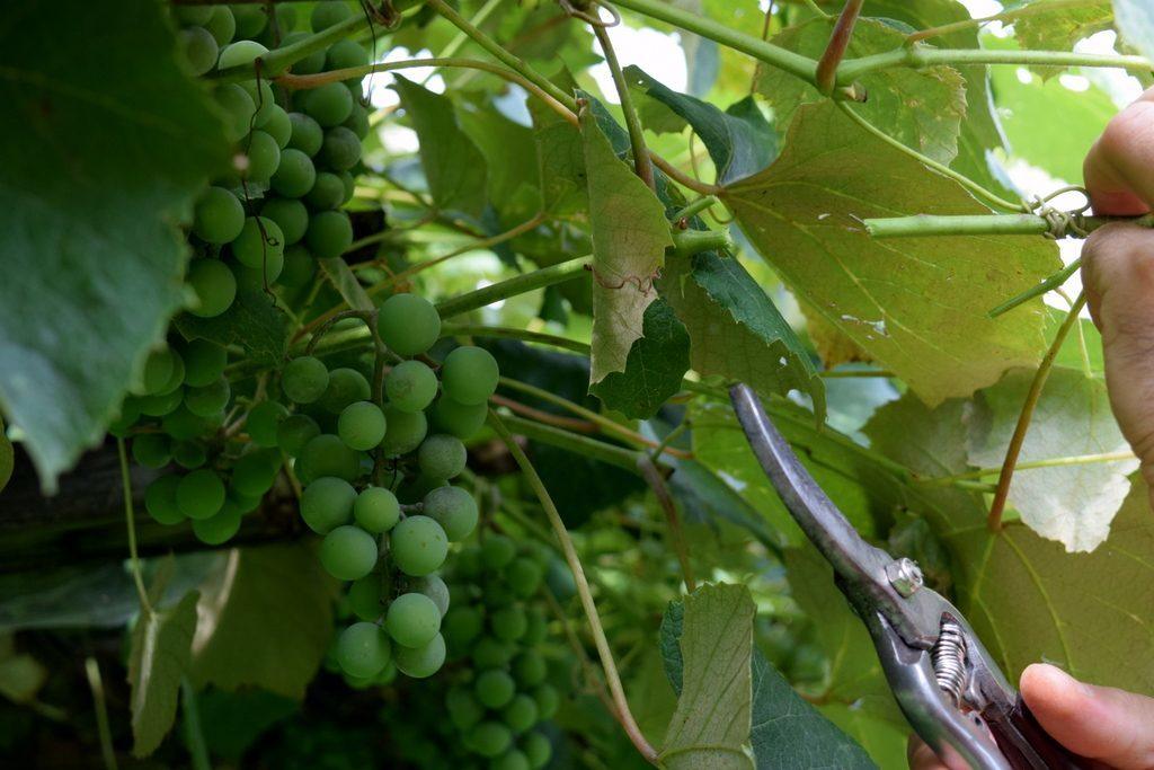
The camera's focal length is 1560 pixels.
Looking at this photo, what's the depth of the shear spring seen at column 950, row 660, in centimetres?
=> 47.7cm
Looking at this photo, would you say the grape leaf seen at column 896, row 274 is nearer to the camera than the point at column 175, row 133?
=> No
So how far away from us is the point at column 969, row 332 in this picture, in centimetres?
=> 52.1cm
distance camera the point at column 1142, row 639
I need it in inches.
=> 20.8in
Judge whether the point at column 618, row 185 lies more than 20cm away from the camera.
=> Yes
